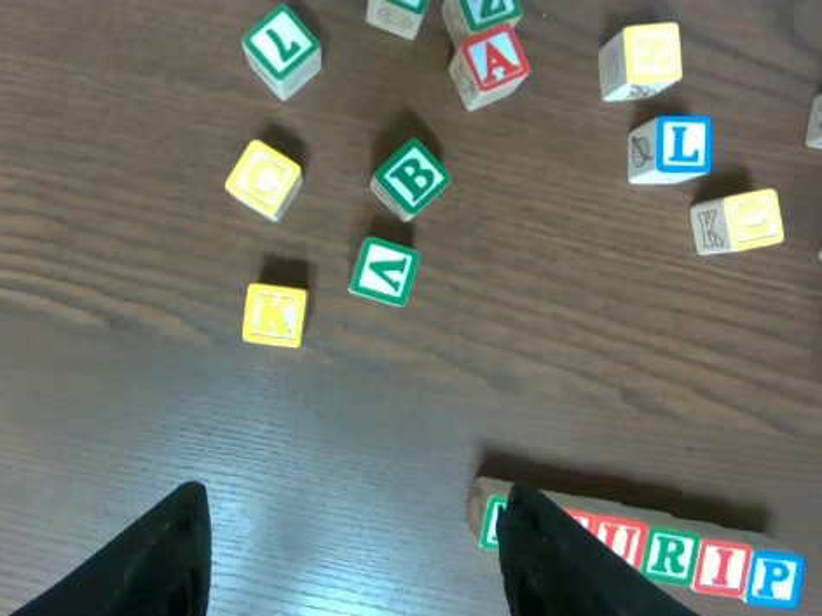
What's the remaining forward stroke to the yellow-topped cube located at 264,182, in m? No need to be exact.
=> The yellow-topped cube located at 264,182 lies ahead of the gripper tips, along the gripper axis, by 0.22 metres.
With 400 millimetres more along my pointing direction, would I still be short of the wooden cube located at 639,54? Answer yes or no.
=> no
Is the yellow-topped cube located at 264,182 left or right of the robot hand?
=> Measured against the claw, the yellow-topped cube located at 264,182 lies left.
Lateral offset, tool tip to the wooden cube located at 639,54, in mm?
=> The lateral move that lines the hand up with the wooden cube located at 639,54 is 152 millimetres right.
